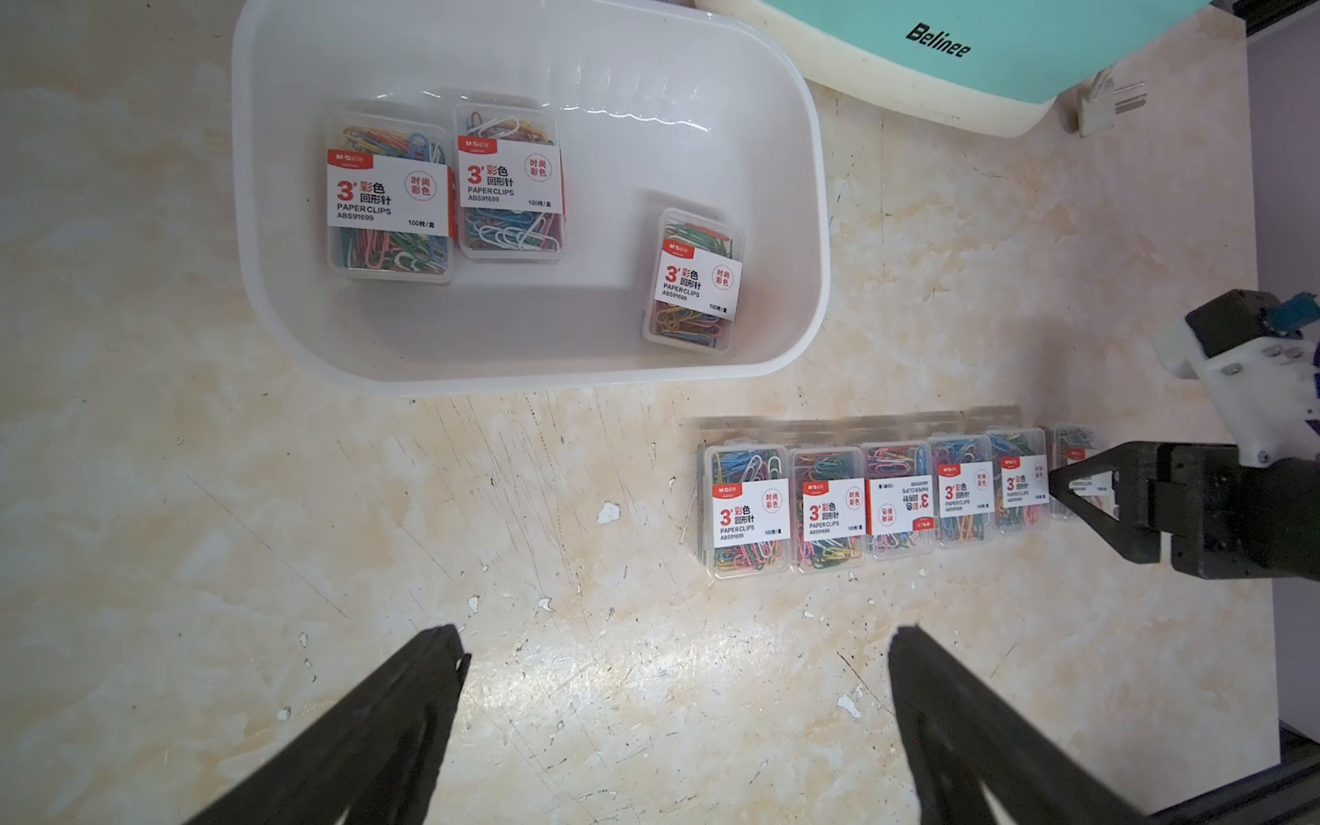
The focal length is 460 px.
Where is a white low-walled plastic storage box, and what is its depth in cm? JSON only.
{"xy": [676, 98], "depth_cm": 25.9}
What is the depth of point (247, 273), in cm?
16.0
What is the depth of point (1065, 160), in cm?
37.8
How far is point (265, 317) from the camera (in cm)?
16.1
